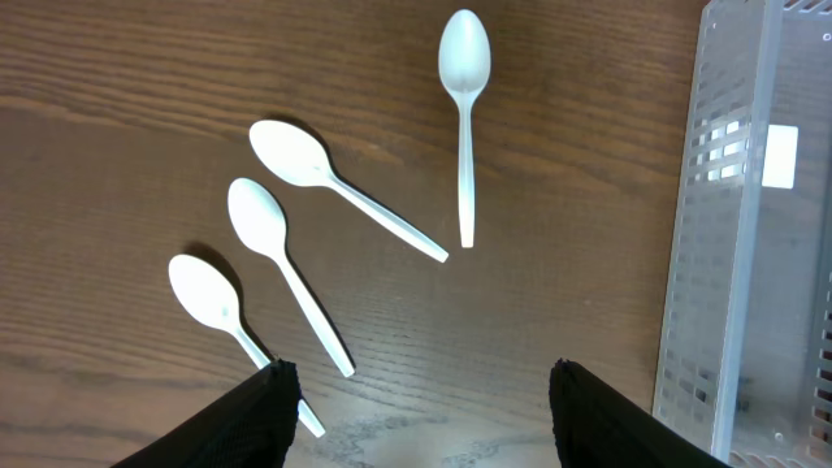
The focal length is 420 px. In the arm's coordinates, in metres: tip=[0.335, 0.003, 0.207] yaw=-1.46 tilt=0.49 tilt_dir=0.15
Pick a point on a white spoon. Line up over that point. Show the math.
White spoon: at (463, 46)
Spot straight below the gripper: (422, 290)
Error right in the image ~ 0.027 m
Error up in the image ~ 0.175 m
Image right, in the arm's axes = (cos(yaw), sin(yaw)) = (cos(-1.46), sin(-1.46)) = (0.111, -0.994)
Image up, in the arm's axes = (-sin(yaw), cos(yaw)) = (0.994, 0.111)
Move = error right * image right + error up * image up = 0.027 * (0.111, -0.994) + 0.175 * (0.994, 0.111) = (0.177, -0.007) m
Target = tip + move = (0.335, 0.003) + (0.177, -0.007) = (0.512, -0.004) m
Length of the move = sqrt(0.177**2 + (-0.007)**2) = 0.177 m
Lined up to begin with (within 0.02 m)? 0.177 >= 0.02, so no
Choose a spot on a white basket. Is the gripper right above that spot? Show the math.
White basket: at (775, 390)
Spot straight below the gripper: (422, 290)
Error right in the image ~ 0.256 m
Error up in the image ~ -0.069 m
Image right, in the arm's axes = (cos(yaw), sin(yaw)) = (cos(-1.46), sin(-1.46)) = (0.111, -0.994)
Image up, in the arm's axes = (-sin(yaw), cos(yaw)) = (0.994, 0.111)
Move = error right * image right + error up * image up = 0.256 * (0.111, -0.994) + (-0.069) * (0.994, 0.111) = (-0.040, -0.262) m
Target = tip + move = (0.335, 0.003) + (-0.040, -0.262) = (0.295, -0.259) m
Length of the move = sqrt((-0.040)**2 + (-0.262)**2) = 0.265 m
Lined up (within 0.02 m)? 0.265 >= 0.02, so no
